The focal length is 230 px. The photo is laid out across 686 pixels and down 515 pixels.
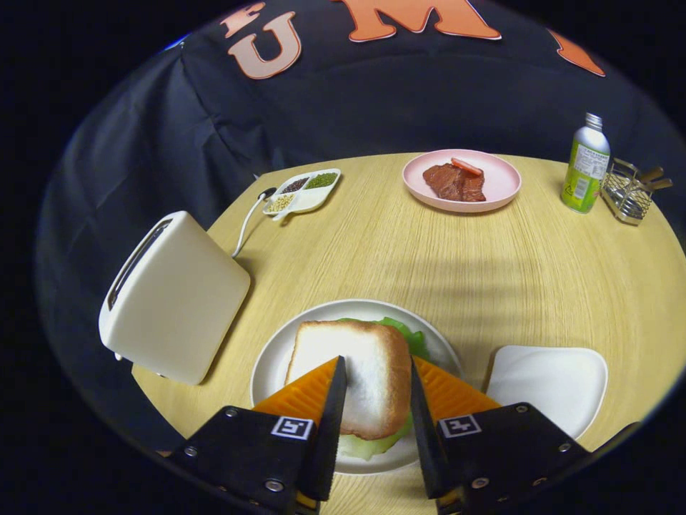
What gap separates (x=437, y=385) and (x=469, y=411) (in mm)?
29

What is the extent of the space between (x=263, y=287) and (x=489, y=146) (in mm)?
608

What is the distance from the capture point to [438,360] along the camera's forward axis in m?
0.167

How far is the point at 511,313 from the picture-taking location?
0.603 feet

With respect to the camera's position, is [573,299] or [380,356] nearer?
[380,356]

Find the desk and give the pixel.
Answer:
(484,249)

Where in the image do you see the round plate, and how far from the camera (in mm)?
(269, 365), 209 mm

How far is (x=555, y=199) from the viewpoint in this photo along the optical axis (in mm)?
246

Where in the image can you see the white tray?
(548, 380)

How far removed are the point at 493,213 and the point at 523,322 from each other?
0.187 metres

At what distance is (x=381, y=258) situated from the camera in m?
0.296

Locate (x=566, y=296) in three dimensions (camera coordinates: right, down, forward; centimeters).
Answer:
(23.6, 4.6, 16.2)

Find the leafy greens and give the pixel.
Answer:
(412, 337)

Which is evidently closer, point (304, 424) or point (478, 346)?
point (304, 424)

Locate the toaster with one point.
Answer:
[173, 296]

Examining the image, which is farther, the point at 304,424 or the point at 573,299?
the point at 573,299

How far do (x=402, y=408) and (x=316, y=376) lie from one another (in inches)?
2.17

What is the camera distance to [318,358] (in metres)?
0.148

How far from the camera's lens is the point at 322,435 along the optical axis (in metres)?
0.065

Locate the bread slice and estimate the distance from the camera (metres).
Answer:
(359,375), 0.128 metres

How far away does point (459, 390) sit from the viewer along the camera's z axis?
8.5cm

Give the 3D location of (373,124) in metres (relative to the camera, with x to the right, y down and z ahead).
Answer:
(0.069, -0.428, 0.556)

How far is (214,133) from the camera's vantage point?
730 mm
